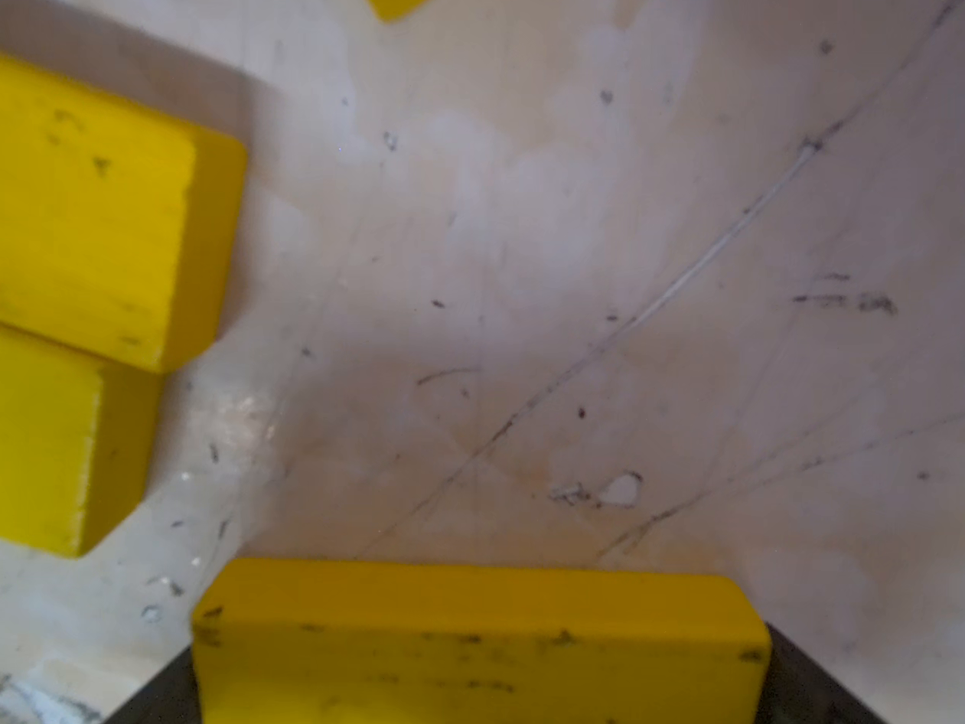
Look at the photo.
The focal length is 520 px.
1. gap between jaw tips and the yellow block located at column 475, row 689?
roughly 0.014 meters
